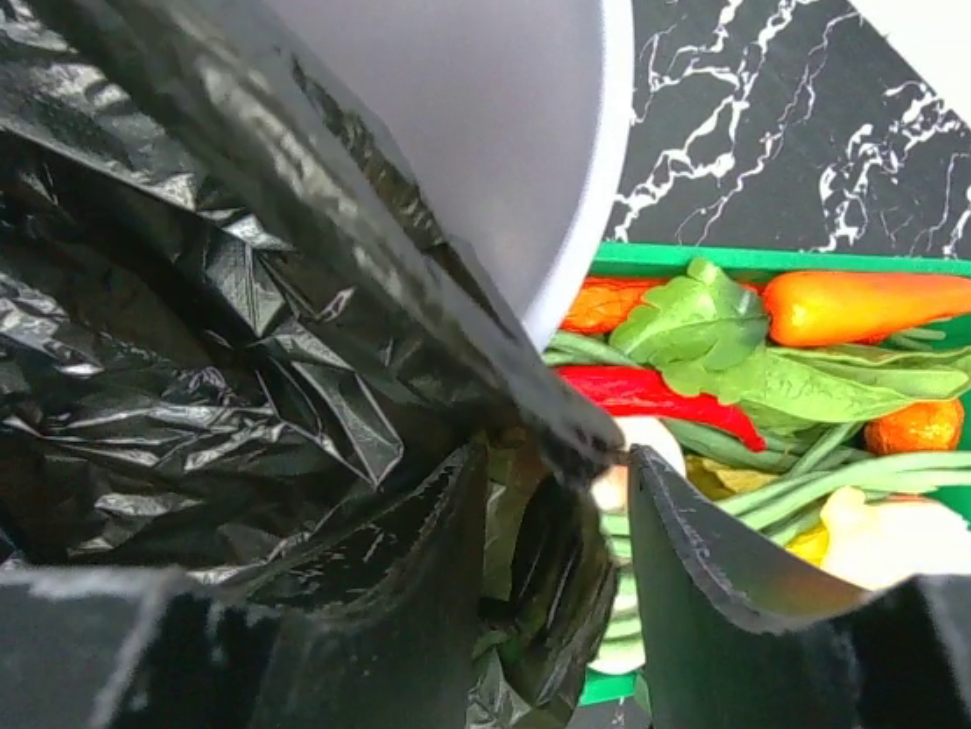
[request] Moving the carrot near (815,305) the greatest distance sideways to touch a side border, which border, right or left, would it touch?
[reply] Left.
[request] The carrot never gets reached by a sideways scan starting at the image centre if the scan goes which way, right or left?
[reply] Left.
